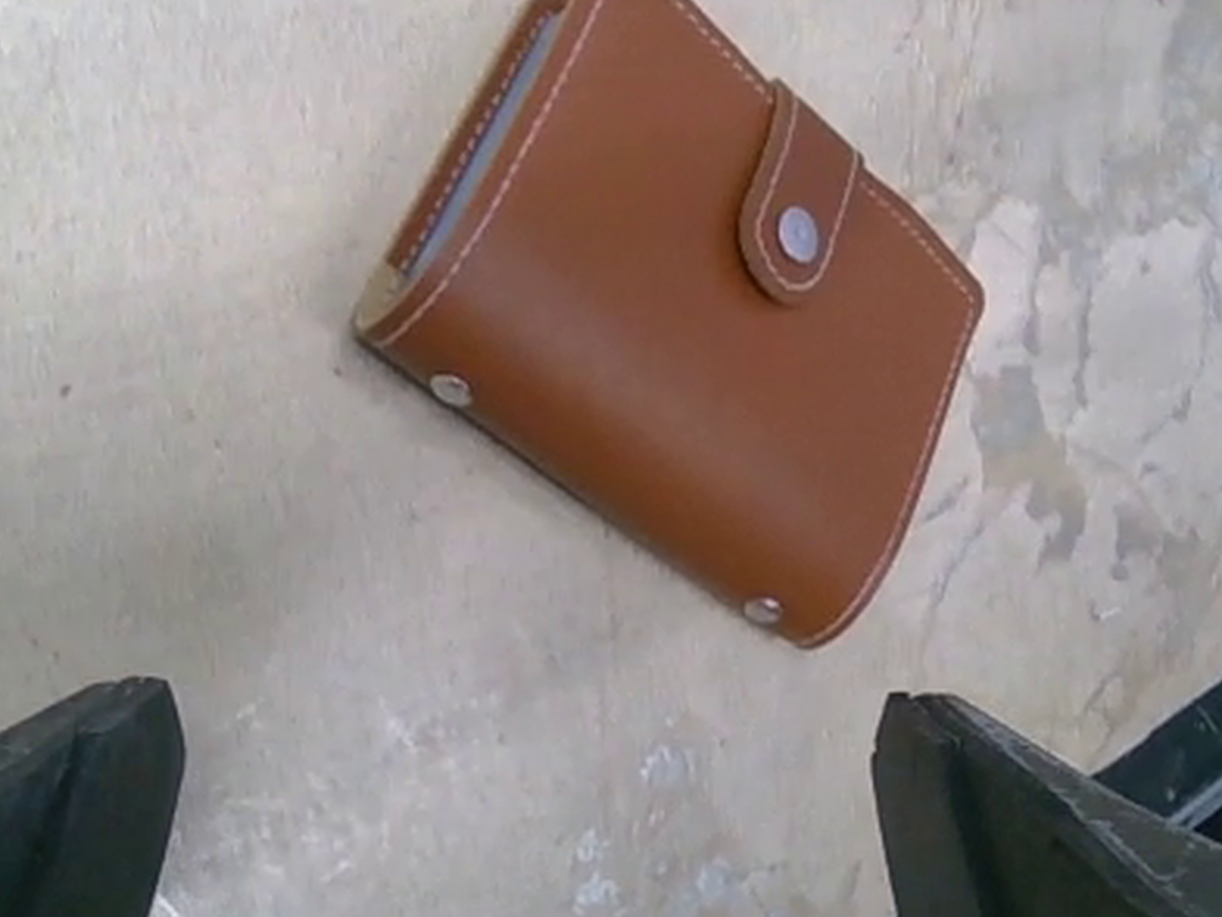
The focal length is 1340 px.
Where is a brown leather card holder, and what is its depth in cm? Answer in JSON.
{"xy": [659, 294], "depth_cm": 21.3}
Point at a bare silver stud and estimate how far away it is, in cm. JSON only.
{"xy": [799, 232], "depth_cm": 22.5}
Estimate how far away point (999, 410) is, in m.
0.294
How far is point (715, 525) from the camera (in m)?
0.226
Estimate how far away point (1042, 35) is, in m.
0.306
